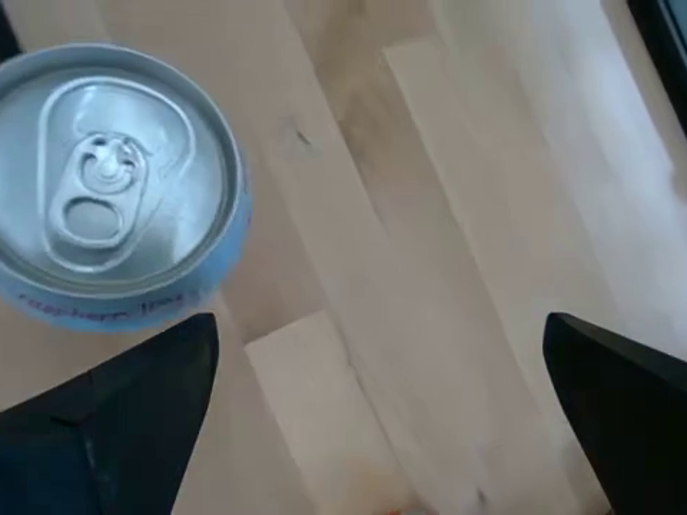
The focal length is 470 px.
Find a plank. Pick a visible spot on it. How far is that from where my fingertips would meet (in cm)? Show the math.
Where the fingertips would meet: pixel (392, 335), depth ≈ 10.9 cm
Plank: pixel (339, 449), depth ≈ 23.1 cm
Forward = object depth - fingertip depth = 23.1 - 10.9 = 12.2 cm
Right of the fingertips ≈ -1.4 cm
Down from the fingertips ≈ 7.8 cm
Distance = √(forward² + right² + down²) = √(12.2² + (-1.4)² + 7.8²) = 14.5 cm
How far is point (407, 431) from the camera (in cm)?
24.5
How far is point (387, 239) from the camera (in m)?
0.260
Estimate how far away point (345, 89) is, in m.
0.266
